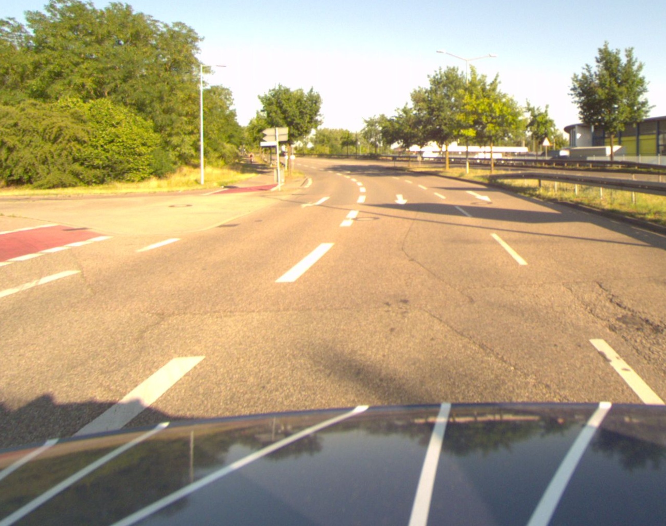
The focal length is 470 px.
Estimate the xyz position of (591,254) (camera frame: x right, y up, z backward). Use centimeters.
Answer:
(434, 5, -732)

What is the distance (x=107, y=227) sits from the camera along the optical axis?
48.0 feet

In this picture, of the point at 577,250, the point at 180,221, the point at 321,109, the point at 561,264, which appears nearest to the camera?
the point at 561,264

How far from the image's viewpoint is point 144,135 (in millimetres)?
34540

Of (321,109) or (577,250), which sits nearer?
(577,250)

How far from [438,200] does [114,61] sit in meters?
31.4

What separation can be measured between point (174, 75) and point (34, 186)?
18.4m

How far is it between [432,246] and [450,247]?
0.41m

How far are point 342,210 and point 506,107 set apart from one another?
19.2m

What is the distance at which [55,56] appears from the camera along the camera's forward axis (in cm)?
4119

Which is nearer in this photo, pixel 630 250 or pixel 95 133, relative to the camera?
pixel 630 250

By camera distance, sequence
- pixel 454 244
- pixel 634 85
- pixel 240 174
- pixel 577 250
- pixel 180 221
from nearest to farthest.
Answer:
1. pixel 577 250
2. pixel 454 244
3. pixel 180 221
4. pixel 634 85
5. pixel 240 174

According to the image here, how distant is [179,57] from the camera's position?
42.2 m

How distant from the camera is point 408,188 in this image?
2554 cm

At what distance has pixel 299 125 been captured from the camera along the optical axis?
39463mm

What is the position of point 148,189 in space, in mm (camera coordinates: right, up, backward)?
(-10787, 4753, -32030)

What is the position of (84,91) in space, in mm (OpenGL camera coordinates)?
(-18972, 13807, -40997)

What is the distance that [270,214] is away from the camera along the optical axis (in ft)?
53.5

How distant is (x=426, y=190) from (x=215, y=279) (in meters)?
17.4

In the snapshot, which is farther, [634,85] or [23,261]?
[634,85]

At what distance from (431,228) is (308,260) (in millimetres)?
3996

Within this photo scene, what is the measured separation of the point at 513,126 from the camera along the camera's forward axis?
29999 mm

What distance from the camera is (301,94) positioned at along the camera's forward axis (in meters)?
42.0
